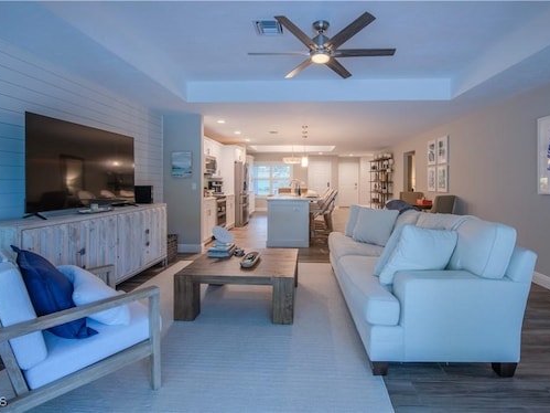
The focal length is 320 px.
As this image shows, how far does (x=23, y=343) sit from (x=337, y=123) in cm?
558

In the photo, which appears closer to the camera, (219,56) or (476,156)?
(219,56)

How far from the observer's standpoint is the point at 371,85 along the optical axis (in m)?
4.34

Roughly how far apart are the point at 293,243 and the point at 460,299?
14.0ft

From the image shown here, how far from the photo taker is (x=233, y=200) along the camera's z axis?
8772mm

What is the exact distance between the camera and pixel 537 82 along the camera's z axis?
3.48m

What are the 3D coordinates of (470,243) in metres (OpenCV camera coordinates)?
(1.31, 0.25, 2.06)

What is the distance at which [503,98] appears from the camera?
422cm

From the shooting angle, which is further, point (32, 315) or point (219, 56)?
point (219, 56)

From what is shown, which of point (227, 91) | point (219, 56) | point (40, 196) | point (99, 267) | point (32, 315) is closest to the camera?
point (32, 315)

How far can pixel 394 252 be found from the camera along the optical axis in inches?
86.5

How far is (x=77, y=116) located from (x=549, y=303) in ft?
17.7

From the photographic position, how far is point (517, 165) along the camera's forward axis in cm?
402

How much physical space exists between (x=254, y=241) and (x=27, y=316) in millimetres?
5236

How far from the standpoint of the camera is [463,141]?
542 centimetres

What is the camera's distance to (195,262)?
3.20 metres

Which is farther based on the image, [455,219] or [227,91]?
[227,91]

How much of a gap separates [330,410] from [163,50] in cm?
370

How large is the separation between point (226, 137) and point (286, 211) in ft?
10.7

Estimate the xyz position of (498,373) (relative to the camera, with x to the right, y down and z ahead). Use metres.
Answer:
(1.41, 1.05, 1.93)

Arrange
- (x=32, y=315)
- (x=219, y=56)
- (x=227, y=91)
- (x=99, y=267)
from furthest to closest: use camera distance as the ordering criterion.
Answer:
(x=227, y=91) > (x=219, y=56) > (x=99, y=267) > (x=32, y=315)

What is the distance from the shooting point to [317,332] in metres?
2.57

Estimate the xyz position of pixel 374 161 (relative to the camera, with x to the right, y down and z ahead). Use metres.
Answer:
(3.67, -1.64, 11.55)
